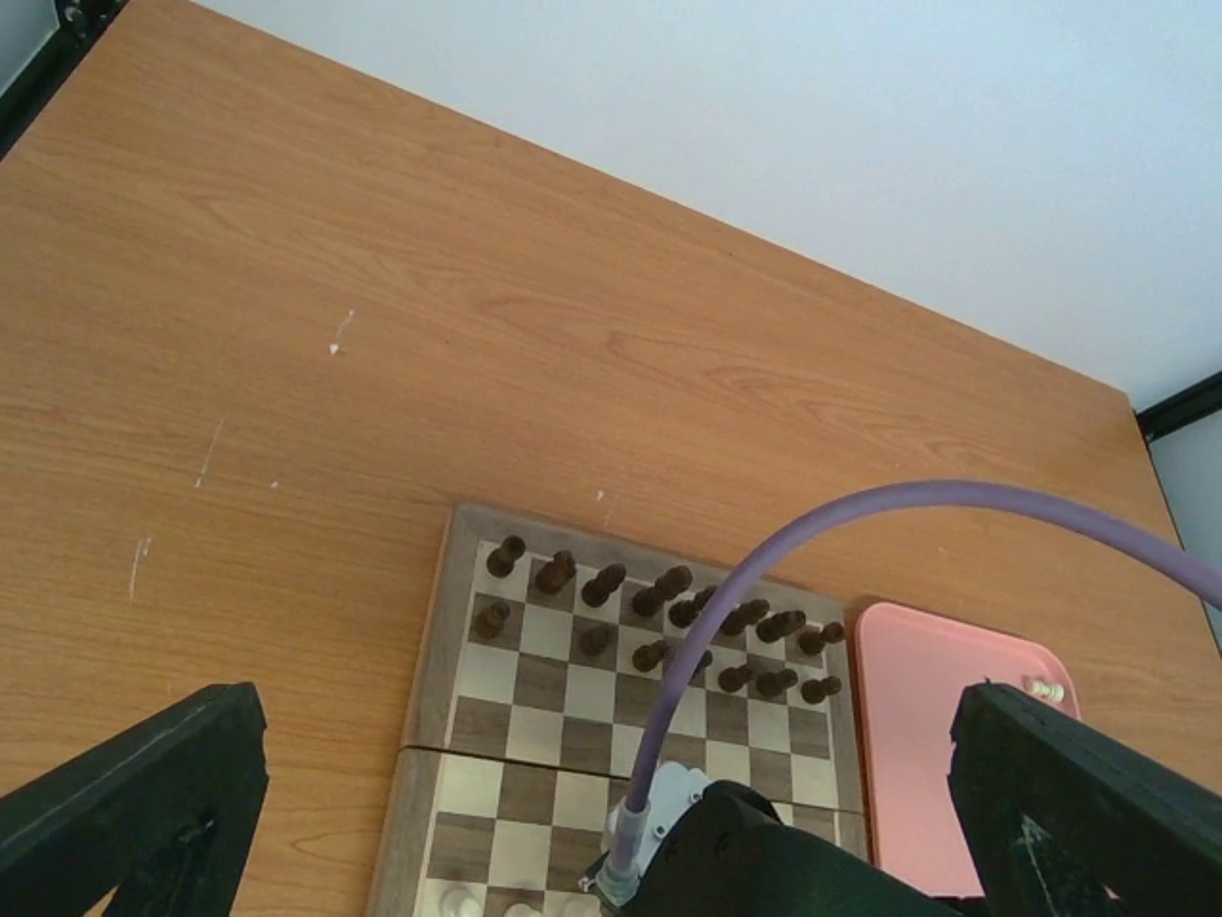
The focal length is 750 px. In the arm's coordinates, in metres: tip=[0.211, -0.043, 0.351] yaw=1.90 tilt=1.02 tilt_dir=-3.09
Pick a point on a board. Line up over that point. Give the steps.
Board: at (524, 726)
Spot straight below the gripper: (333, 854)
Gap right in the picture: about 0.087 m
Gap up in the picture: about 0.063 m
Picture right, in the arm's axes = (cos(yaw), sin(yaw)) = (cos(1.90), sin(1.90)) = (-0.323, 0.946)
Picture up, in the arm's axes = (-sin(yaw), cos(yaw)) = (-0.946, -0.323)
Move = gap right * picture right + gap up * picture up = 0.087 * (-0.323, 0.946) + 0.063 * (-0.946, -0.323) = (-0.088, 0.062) m
Target = tip + move = (0.211, -0.043) + (-0.088, 0.062) = (0.123, 0.019) m
Distance to move = sqrt((-0.088)^2 + 0.062^2) = 0.108 m
Already lined up (within 0.02 m)? 0.108 >= 0.02, so no
